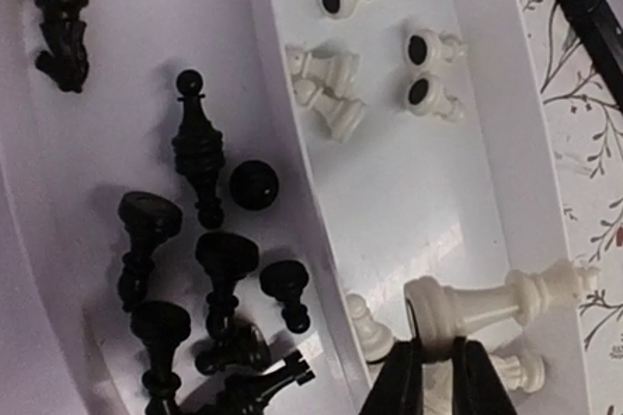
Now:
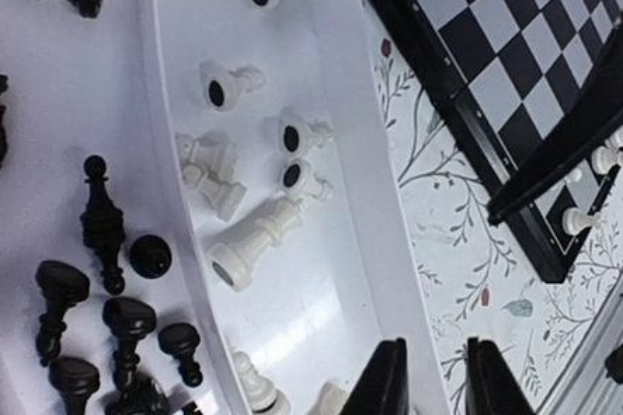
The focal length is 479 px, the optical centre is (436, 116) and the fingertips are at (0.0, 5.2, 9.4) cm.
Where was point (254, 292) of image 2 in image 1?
[372, 226]
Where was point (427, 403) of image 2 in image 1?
[556, 355]
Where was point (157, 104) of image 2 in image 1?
[264, 13]
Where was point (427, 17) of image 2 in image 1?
out of view
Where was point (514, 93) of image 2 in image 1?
out of view
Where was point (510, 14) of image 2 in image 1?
out of view
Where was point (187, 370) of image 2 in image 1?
[292, 314]
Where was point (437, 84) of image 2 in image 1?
out of view
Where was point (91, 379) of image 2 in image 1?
[181, 324]
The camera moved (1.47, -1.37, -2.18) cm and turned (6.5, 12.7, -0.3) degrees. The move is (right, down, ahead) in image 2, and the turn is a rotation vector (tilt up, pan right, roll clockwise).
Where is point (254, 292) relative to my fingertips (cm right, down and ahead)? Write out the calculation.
Match in image 1: (372, 226)
Lens distortion: too large to triangulate
Estimated depth ~ 17.1 cm
Right of the camera ~ -7.2 cm
Down from the camera ~ 6.9 cm
From the fingertips = (right, down, depth) - fingertips = (-7.2, 6.9, 17.1) - (0.0, 5.2, 9.4) = (-7.2, 1.7, 7.7) cm
Between the fingers? no
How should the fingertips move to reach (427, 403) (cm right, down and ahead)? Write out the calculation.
Match in image 1: (556, 355)
Lens distortion: too large to triangulate
Estimated depth ~ 19.1 cm
Right of the camera ~ -0.4 cm
Down from the camera ~ 13.0 cm
From the fingertips = (right, down, depth) - fingertips = (-0.4, 13.0, 19.1) - (0.0, 5.2, 9.4) = (-0.4, 7.8, 9.7) cm
Between the fingers? no
